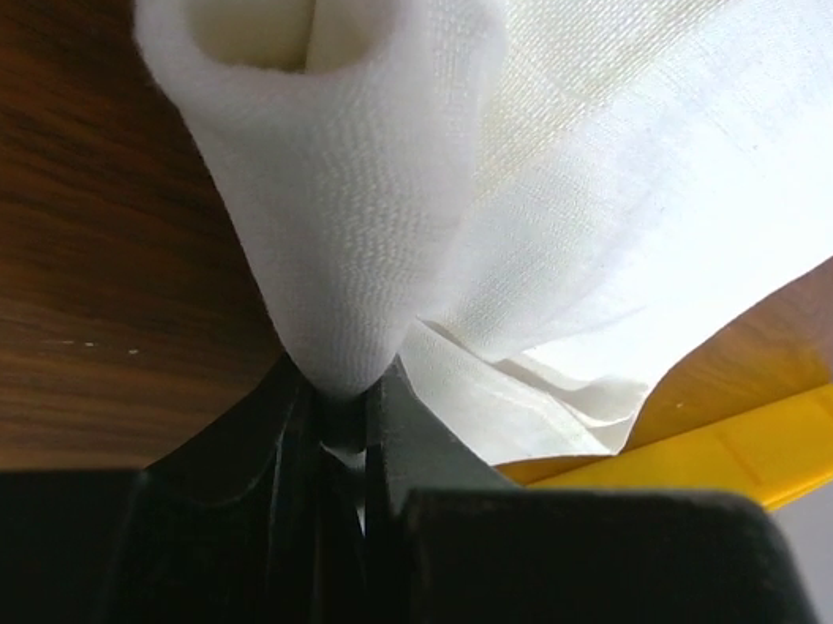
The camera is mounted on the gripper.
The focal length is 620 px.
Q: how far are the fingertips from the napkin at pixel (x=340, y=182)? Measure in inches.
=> 2.8
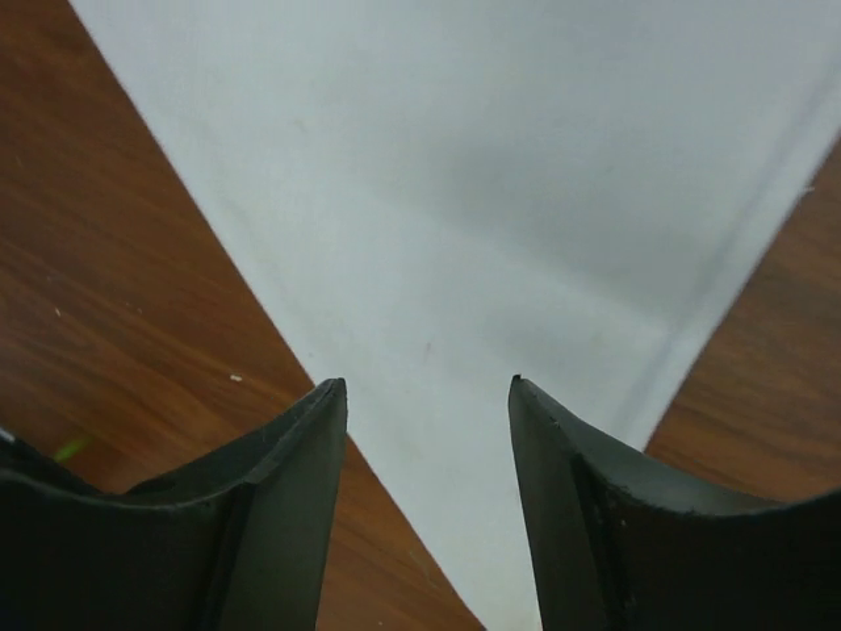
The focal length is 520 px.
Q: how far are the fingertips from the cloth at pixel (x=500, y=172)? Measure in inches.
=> 3.4
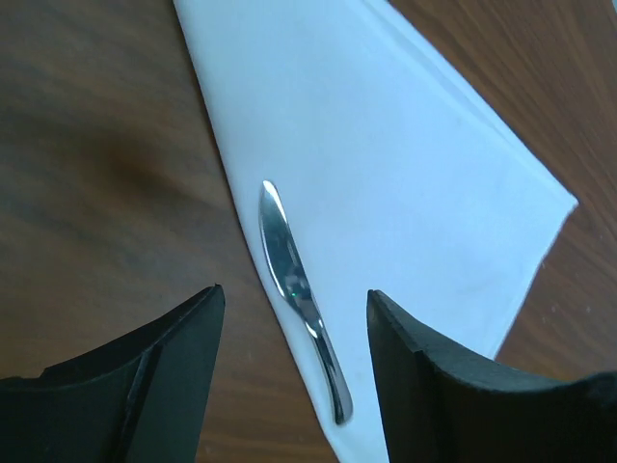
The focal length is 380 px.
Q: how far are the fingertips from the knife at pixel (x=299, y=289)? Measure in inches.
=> 4.4
